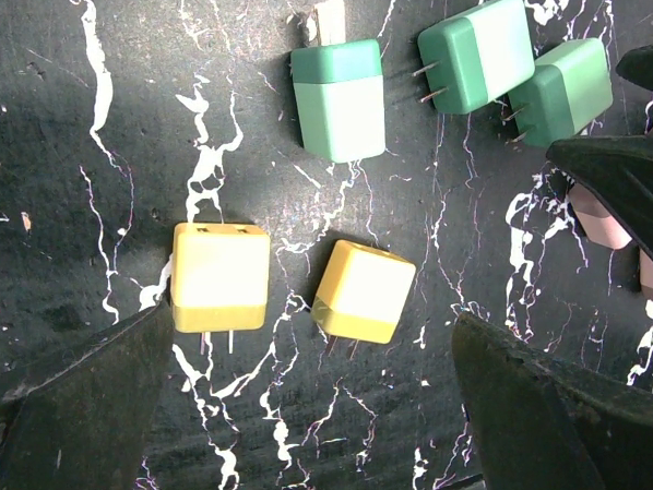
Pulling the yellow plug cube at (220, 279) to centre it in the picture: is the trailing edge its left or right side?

Left.

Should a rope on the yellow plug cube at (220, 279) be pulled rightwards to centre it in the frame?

Yes.

